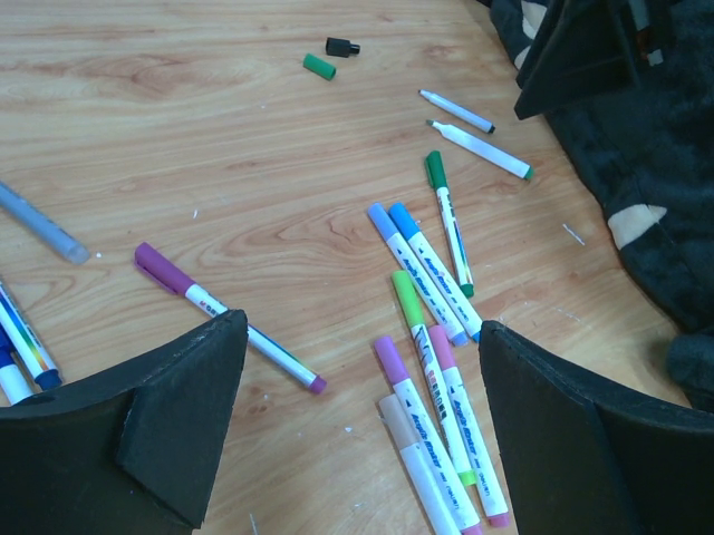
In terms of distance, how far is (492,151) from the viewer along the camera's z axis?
1.339 ft

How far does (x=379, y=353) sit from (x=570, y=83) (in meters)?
0.225

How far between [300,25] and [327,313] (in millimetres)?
323

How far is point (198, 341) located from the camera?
0.113 metres

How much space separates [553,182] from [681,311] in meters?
0.160

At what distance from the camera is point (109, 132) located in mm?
312

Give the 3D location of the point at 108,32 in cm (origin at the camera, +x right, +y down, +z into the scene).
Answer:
(-21.4, -20.0, 36.1)

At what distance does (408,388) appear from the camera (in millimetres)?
265

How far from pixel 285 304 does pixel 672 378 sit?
28.9 centimetres

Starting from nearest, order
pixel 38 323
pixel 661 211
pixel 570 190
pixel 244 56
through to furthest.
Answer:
pixel 38 323 < pixel 661 211 < pixel 244 56 < pixel 570 190

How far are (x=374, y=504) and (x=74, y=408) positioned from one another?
8.15 inches

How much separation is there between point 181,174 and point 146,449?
0.266 metres

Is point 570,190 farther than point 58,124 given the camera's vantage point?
Yes

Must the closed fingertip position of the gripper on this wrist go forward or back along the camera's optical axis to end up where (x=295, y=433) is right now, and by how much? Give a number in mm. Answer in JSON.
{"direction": "forward", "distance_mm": 95}

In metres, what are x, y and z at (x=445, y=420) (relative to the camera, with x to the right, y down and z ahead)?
(0.049, 0.090, 0.263)

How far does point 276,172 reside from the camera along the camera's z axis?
336 mm

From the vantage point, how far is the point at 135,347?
0.243m

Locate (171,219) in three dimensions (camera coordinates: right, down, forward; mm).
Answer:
(-129, -35, 290)

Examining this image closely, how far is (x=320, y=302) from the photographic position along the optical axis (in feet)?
0.952

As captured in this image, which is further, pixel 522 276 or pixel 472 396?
pixel 522 276

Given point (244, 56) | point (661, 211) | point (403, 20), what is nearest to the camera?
point (661, 211)

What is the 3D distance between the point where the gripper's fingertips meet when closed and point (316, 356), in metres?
0.129

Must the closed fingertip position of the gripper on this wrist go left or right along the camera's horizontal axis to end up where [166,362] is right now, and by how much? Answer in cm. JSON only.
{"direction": "left", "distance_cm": 4.3}

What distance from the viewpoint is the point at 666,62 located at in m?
0.367

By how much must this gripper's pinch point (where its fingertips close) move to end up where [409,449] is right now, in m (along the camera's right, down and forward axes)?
(0.027, 0.083, 0.099)

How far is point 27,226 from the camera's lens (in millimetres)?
260

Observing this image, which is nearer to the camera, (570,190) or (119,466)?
(119,466)
